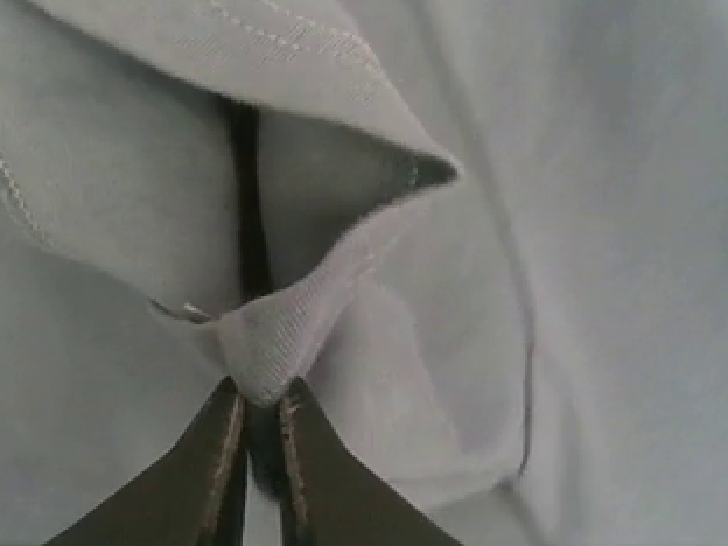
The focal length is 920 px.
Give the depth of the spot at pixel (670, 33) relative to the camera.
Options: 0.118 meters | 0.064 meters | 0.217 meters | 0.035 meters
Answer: 0.217 meters
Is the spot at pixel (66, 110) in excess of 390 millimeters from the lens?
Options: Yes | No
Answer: No
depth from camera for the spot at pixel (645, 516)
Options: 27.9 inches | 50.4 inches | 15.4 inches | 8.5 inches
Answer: 8.5 inches
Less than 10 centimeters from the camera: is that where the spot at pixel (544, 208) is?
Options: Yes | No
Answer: No
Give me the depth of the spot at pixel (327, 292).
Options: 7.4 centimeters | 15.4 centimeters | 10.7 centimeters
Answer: 15.4 centimeters
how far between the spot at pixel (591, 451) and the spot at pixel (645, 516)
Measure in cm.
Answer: 1.9 centimeters
